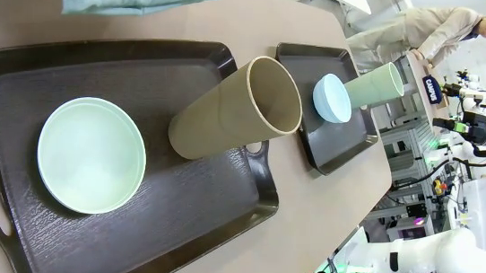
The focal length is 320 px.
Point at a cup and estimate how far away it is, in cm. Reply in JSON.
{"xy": [254, 106], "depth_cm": 31.0}
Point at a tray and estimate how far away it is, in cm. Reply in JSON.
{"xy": [76, 263], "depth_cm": 29.6}
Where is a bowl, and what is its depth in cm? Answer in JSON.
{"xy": [91, 154], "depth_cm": 32.3}
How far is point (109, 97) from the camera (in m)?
0.369
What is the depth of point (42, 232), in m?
0.274
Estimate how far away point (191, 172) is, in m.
0.457
